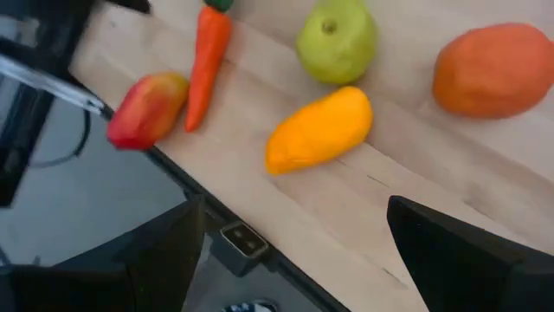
distance, fingertips to the green apple: 0.180 meters
